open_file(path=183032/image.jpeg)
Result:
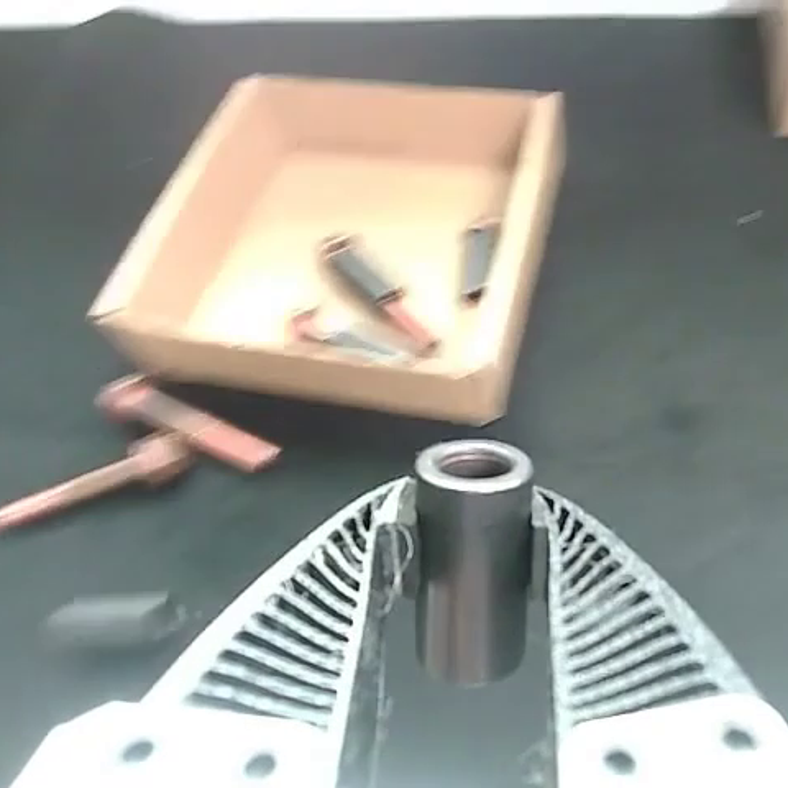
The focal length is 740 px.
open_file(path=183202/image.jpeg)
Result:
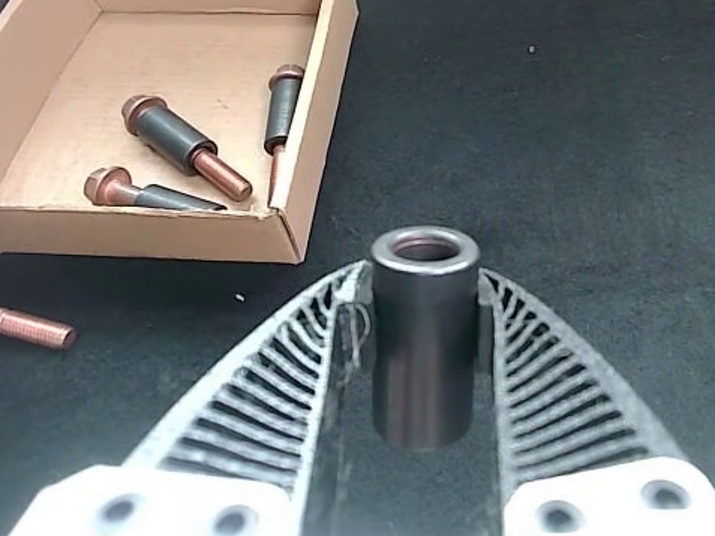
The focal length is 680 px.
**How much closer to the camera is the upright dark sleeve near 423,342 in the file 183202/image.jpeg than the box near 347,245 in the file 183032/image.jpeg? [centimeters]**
22.4

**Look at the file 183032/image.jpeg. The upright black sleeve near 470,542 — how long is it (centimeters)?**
4.1

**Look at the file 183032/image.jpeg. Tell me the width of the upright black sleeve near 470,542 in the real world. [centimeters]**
1.9

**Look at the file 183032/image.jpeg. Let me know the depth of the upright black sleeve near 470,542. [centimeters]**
11.8

